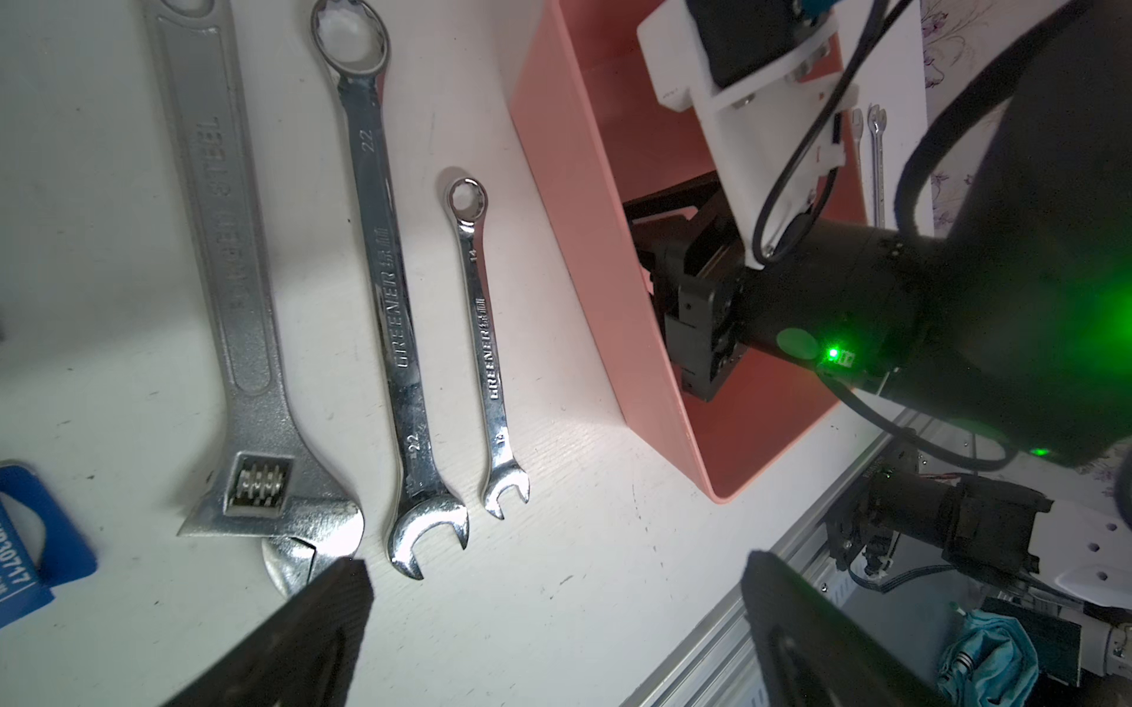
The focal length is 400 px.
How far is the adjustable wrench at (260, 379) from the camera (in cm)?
15.9
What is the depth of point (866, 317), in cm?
14.7
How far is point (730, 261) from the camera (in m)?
0.16
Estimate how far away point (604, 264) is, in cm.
19.4
